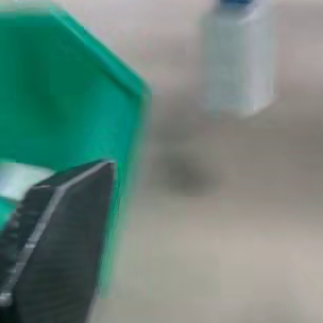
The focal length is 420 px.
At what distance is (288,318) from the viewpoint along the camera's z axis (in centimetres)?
16.3

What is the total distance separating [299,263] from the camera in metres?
0.182

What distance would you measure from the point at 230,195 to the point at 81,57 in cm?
10.6

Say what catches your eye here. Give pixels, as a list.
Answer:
- bin [38,92]
- coupler [239,67]

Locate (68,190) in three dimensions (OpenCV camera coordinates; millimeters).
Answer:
(-16, 5, 77)

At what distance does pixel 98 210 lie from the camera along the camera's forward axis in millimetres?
93

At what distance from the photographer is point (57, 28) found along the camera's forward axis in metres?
0.214

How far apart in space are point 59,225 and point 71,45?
165 mm

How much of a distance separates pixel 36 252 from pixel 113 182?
42 millimetres

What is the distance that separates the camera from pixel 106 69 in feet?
0.743

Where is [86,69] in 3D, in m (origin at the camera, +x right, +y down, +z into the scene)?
(-0.039, -0.049, 0.227)

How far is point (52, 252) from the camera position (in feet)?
0.229

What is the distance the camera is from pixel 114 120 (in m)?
0.232

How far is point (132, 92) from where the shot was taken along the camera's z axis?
0.234 m
